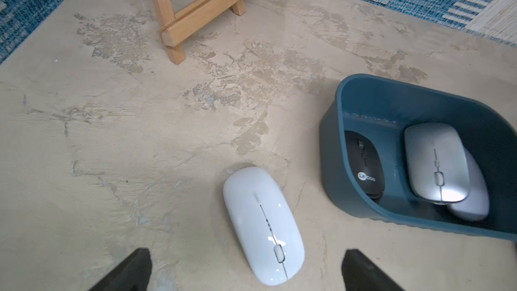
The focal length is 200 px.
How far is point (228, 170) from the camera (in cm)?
23.7
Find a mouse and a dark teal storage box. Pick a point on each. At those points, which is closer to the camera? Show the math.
Mouse: pixel (257, 207), depth ≈ 19.5 cm
Dark teal storage box: pixel (378, 105), depth ≈ 28.0 cm
Comparison: 19.5 < 28.0
Answer: mouse
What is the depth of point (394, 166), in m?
0.276
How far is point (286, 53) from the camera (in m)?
0.336
